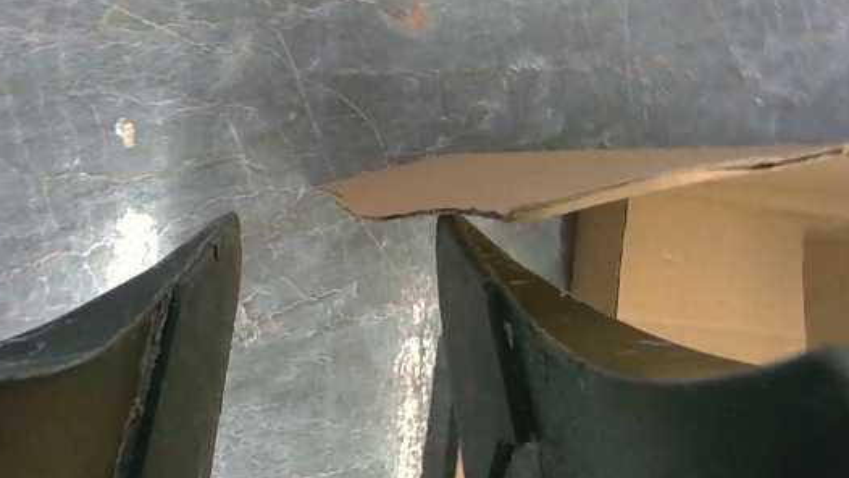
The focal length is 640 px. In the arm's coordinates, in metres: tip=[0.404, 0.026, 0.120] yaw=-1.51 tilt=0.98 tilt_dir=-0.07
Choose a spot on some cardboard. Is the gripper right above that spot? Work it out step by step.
Cardboard: at (714, 249)
Going straight down, the gripper lands at: (287, 222)
Error right in the image: about 0.200 m
Error up in the image: about -0.015 m
Image right, in the arm's axes = (cos(yaw), sin(yaw)) = (cos(-1.51), sin(-1.51)) = (0.061, -0.998)
Image up, in the arm's axes = (-sin(yaw), cos(yaw)) = (0.998, 0.061)
Move = error right * image right + error up * image up = 0.200 * (0.061, -0.998) + (-0.015) * (0.998, 0.061) = (-0.003, -0.201) m
Goal = tip + move = (0.404, 0.026) + (-0.003, -0.201) = (0.401, -0.175) m
Distance to move = sqrt((-0.003)^2 + (-0.201)^2) = 0.201 m
Lined up (within 0.02 m)? 0.201 >= 0.02, so no
